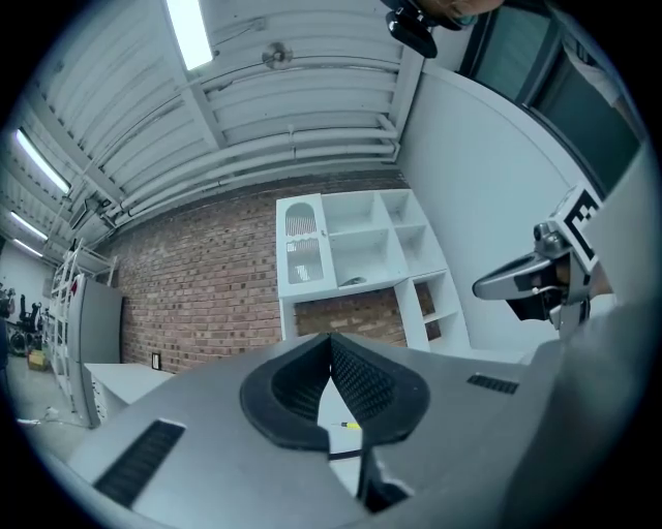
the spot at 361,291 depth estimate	100.9 centimetres
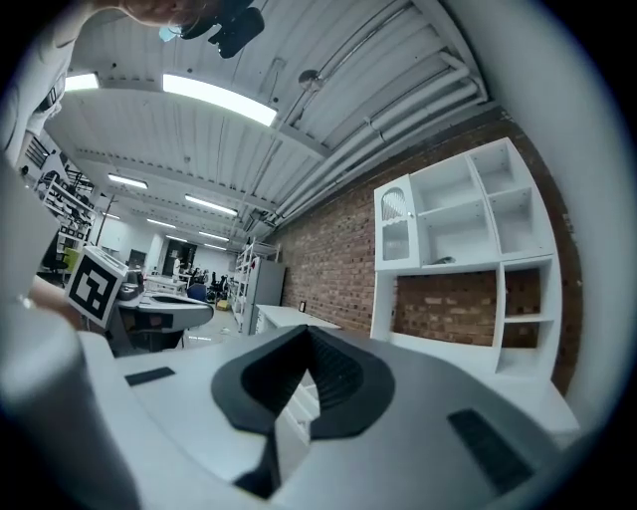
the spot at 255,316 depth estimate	235.3 centimetres
